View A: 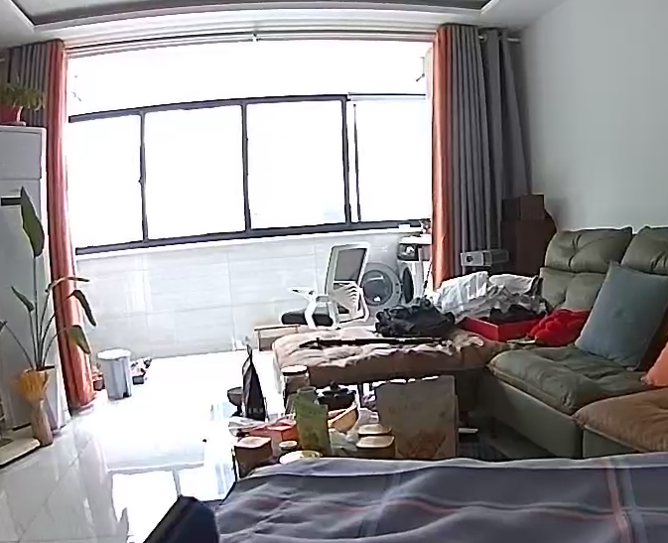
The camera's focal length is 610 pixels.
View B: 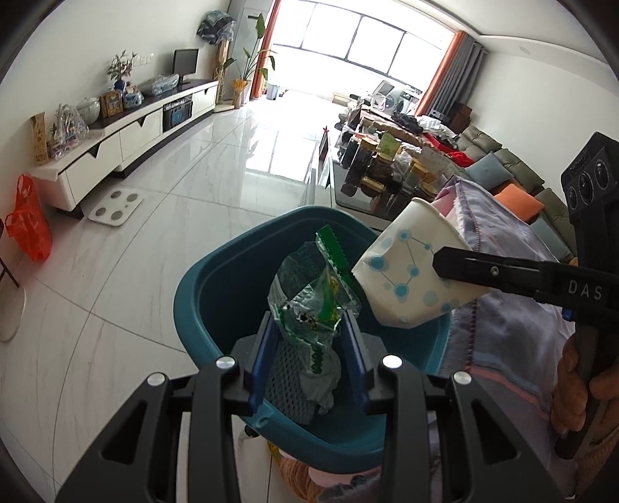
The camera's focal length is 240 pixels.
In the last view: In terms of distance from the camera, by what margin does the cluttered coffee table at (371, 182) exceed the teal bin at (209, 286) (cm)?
Along the optical axis, the cluttered coffee table at (371, 182) is offset behind the teal bin at (209, 286) by 75 centimetres.

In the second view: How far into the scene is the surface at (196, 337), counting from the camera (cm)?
The surface at (196, 337) sits 12 centimetres from the camera.

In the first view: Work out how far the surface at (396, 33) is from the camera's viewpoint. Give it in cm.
By my estimate, the surface at (396, 33) is 387 centimetres from the camera.

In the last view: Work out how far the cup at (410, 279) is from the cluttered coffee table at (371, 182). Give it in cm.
The real-world distance between the cup at (410, 279) and the cluttered coffee table at (371, 182) is approximately 86 centimetres.

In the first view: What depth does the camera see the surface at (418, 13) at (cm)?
The surface at (418, 13) is at a depth of 356 centimetres.

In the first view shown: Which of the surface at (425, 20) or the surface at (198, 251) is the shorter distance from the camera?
When the surface at (425, 20) and the surface at (198, 251) are compared by distance to the camera, the closer is the surface at (425, 20).

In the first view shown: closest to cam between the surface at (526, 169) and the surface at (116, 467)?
Of the surface at (526, 169) and the surface at (116, 467), the camera is closer to the surface at (116, 467).

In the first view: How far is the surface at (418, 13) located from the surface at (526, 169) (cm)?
Measured point to point, the surface at (418, 13) and the surface at (526, 169) are 125 centimetres apart.

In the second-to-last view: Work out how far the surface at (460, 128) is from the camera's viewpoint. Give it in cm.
The camera sees the surface at (460, 128) at a depth of 380 centimetres.

